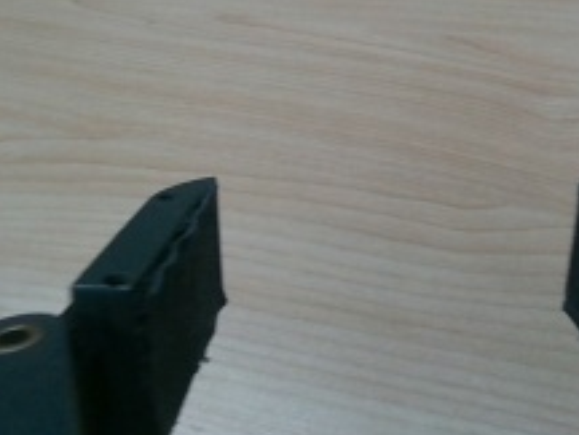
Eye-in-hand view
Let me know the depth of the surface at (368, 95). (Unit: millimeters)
241 millimeters
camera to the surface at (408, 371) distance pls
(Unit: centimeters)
16.6 centimeters
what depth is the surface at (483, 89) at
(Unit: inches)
9.1 inches
